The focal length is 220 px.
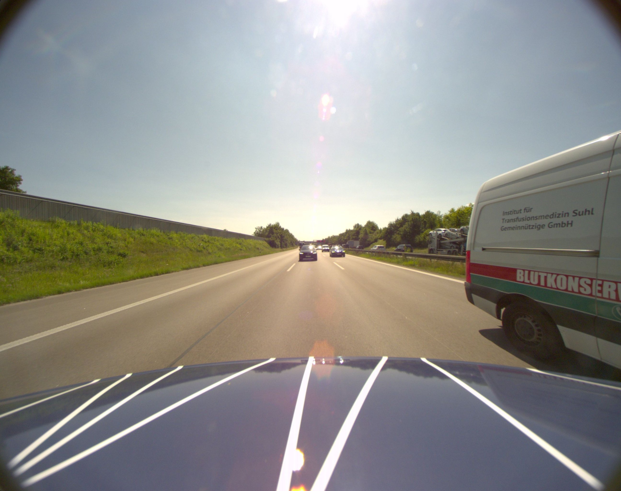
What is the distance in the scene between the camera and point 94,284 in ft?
33.1

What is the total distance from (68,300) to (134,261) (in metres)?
10.9

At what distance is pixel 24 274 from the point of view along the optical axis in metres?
10.4

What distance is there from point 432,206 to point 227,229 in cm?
4897

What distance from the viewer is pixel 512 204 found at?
3089 mm

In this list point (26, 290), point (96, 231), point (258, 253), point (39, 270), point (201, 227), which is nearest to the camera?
point (26, 290)

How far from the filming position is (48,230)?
14532mm

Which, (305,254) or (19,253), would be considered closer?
(19,253)

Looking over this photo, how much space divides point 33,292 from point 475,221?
16.2 metres

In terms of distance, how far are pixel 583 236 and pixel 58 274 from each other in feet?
61.5

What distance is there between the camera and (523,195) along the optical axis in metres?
2.95

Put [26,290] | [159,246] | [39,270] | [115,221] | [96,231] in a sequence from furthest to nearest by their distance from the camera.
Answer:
[159,246] → [115,221] → [96,231] → [39,270] → [26,290]

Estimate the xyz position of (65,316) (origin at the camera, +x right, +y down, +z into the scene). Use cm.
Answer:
(-669, 185, 592)

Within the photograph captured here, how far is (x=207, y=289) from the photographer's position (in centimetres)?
905

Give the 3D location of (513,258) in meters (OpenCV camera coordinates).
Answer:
(2.76, 0.14, 2.99)

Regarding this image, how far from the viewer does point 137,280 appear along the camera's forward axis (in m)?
12.3

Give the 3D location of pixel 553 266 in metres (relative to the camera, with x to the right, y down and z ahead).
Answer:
(2.79, 0.22, 2.52)

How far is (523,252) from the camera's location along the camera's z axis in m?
2.85

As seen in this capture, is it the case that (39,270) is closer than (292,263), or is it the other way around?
(39,270)

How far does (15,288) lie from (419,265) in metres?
15.8

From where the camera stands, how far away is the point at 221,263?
23744 millimetres

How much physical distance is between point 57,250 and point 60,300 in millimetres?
8348

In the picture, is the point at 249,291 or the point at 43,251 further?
the point at 43,251
